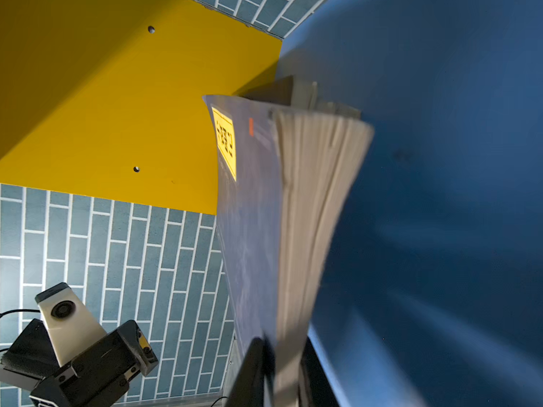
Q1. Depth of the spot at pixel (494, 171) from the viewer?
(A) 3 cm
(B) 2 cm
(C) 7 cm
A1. C

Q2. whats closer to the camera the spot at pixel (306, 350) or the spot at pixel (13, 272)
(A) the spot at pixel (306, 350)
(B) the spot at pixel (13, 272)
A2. A

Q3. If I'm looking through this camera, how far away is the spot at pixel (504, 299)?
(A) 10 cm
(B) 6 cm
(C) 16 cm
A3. B

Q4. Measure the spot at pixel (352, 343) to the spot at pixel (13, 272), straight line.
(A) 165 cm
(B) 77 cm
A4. B

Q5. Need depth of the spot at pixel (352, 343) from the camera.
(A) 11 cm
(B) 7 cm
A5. A

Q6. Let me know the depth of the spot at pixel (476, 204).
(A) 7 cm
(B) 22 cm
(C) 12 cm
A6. A

